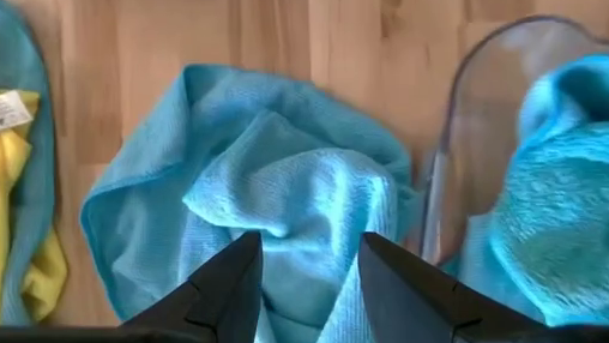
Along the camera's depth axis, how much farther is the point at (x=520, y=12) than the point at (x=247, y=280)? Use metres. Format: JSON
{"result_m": 0.159}
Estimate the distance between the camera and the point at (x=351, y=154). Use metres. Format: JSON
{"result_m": 0.213}
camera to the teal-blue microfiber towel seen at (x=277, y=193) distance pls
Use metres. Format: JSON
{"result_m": 0.214}
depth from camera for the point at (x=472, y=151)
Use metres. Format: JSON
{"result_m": 0.239}
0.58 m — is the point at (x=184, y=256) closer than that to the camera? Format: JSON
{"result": true}
